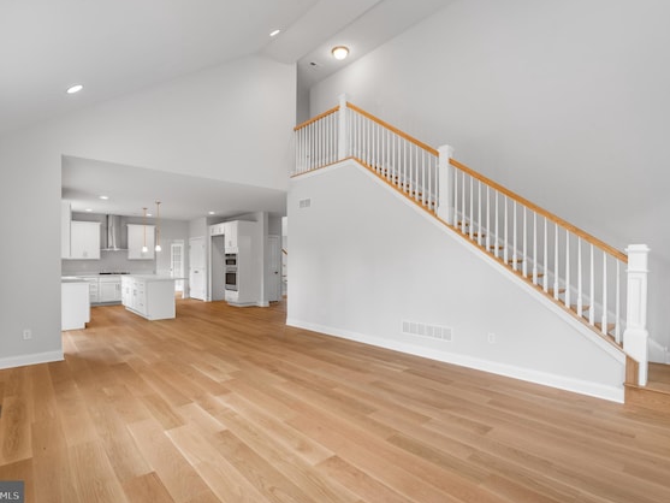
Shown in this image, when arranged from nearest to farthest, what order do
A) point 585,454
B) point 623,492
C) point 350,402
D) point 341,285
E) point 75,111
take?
1. point 623,492
2. point 585,454
3. point 350,402
4. point 75,111
5. point 341,285

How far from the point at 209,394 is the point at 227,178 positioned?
3.59 meters

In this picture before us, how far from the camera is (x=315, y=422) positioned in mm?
2647

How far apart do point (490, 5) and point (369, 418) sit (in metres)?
6.14

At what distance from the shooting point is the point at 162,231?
36.1ft

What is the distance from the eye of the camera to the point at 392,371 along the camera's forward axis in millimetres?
3927

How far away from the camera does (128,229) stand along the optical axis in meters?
10.1

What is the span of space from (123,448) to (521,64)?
634cm

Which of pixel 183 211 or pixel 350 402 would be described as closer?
pixel 350 402

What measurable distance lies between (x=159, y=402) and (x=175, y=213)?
7.75m

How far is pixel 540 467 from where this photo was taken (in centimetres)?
211

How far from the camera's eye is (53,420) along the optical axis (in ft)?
8.65

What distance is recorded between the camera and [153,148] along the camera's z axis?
487 centimetres

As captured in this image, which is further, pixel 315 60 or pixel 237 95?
pixel 315 60

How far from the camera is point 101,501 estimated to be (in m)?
1.74

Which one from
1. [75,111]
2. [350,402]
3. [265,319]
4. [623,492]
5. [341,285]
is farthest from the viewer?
[265,319]

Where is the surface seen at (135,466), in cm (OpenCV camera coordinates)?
(-118, 127, 204)

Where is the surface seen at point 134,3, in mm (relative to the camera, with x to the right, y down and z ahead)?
(-1381, -1705, 2370)

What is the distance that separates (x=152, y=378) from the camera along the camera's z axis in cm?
361

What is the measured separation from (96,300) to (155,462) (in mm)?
8683

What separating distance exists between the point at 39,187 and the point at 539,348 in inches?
230

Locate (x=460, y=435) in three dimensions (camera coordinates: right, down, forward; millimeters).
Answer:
(876, 1289, 2490)

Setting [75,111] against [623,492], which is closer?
[623,492]
